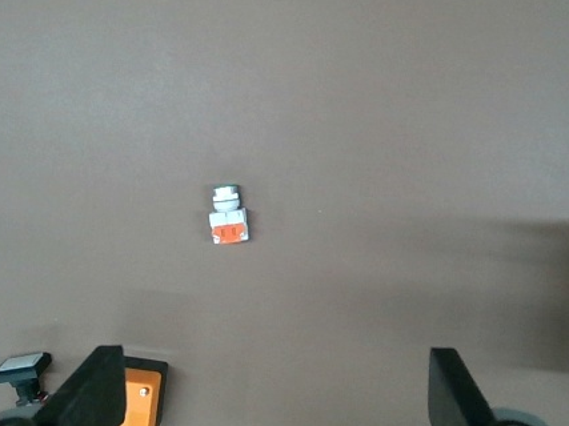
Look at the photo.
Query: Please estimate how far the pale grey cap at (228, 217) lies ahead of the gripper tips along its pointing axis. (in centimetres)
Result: about 39.1 cm
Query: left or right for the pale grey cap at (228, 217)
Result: left
